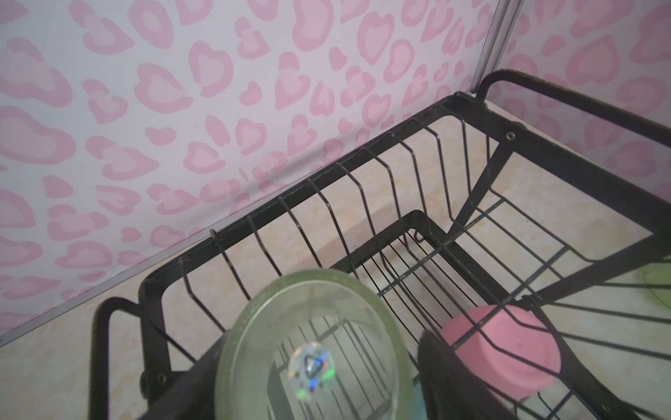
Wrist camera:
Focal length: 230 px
If the gripper picked up the rack at [460, 286], would it bring it closer to the camera or farther from the camera to place it at the pink tumbler at [516, 378]?
Closer.

Would moving right or moving left take the gripper toward the rack at [460, 286]?
Right.

with the rack at [460, 286] as reference, is the pink tumbler at [516, 378] up or down in the image
Down.

Horizontally, is the gripper to the left or right of the pink tumbler at [516, 378] in the frame?
Left.

